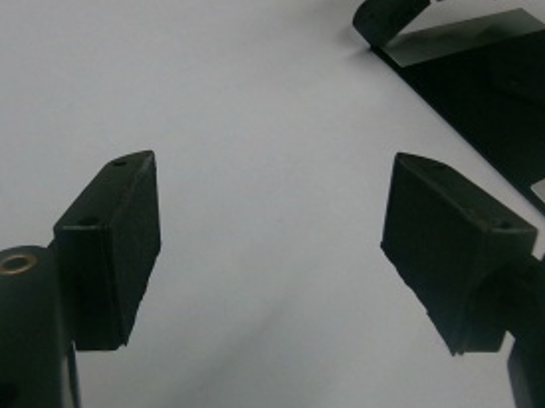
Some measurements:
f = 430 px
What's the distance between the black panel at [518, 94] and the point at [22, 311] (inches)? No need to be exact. They're about 12 inches apart.
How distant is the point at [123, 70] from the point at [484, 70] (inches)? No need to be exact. It's about 9 inches.
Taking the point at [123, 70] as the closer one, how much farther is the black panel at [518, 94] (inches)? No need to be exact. 2 inches behind.
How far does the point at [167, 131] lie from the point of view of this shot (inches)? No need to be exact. I'd estimate 8 inches.
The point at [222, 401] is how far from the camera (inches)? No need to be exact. The camera is 6 inches from the point at [222, 401].
